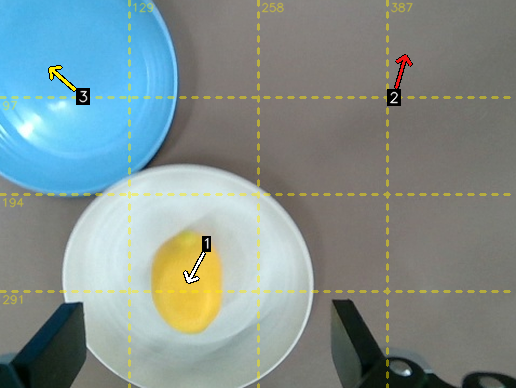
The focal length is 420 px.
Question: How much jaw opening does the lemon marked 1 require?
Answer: 5.8 centimetres.

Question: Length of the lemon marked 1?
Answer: 8.3 centimetres.

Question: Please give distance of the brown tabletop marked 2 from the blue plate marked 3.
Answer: 30.2 centimetres.

